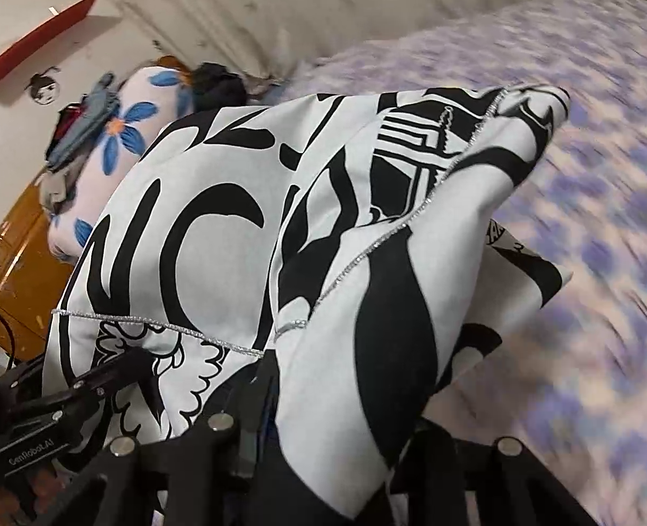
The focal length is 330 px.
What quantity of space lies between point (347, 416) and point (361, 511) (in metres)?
0.024

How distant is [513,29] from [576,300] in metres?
0.750

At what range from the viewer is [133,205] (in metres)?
0.171

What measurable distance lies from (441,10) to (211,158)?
1.204 metres

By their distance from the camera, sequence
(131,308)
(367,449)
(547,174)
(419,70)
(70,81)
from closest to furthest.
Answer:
1. (367,449)
2. (131,308)
3. (547,174)
4. (419,70)
5. (70,81)

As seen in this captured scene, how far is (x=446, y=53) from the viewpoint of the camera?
0.655 meters

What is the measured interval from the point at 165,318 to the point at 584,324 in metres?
0.324

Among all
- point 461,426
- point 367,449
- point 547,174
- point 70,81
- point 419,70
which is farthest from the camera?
point 70,81

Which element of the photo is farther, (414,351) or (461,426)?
(461,426)

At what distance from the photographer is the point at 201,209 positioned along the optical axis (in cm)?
16.9

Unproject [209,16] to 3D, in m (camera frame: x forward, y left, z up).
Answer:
(1.037, 0.469, 1.048)

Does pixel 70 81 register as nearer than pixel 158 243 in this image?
No

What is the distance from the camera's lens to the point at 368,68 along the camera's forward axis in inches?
33.39

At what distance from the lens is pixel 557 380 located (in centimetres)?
20.8

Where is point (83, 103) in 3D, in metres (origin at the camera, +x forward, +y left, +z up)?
(0.757, 0.769, 0.527)

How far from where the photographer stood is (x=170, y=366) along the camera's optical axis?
0.546 ft

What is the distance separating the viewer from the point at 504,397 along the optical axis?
8.96 inches

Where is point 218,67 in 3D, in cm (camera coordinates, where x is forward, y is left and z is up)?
(107.1, 40.1, 76.7)

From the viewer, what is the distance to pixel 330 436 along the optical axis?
61 millimetres

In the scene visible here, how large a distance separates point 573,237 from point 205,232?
0.335 m

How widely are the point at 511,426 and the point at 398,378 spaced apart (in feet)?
0.744

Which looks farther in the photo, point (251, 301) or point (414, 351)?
point (251, 301)

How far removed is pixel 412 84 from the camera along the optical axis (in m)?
0.626
